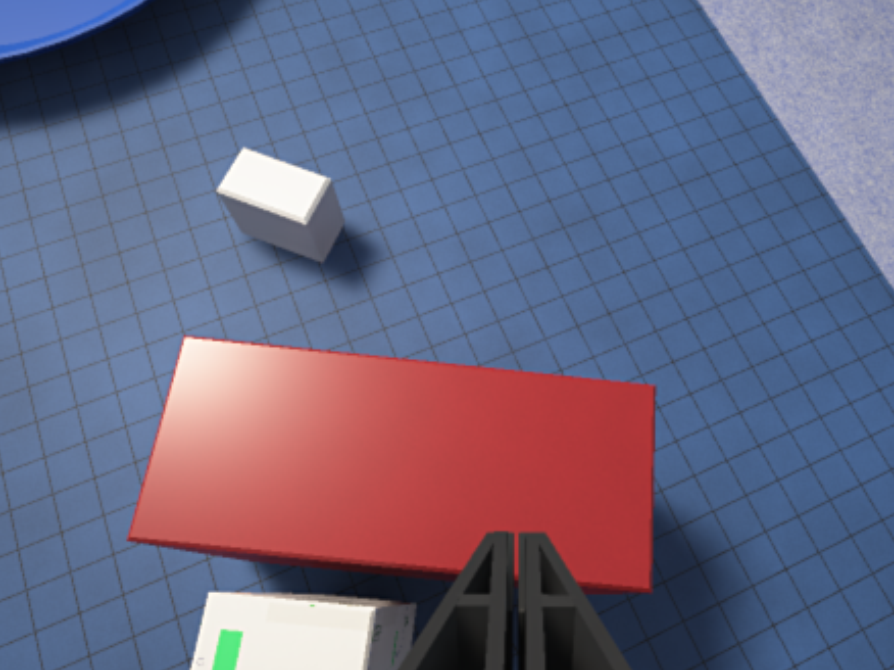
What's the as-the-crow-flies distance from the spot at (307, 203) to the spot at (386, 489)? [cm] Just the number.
11.4

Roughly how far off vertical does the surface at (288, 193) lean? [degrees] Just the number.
90

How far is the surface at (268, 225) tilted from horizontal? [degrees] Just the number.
90

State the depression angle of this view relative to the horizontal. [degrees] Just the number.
68

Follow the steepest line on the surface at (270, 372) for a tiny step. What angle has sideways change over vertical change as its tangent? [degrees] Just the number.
90

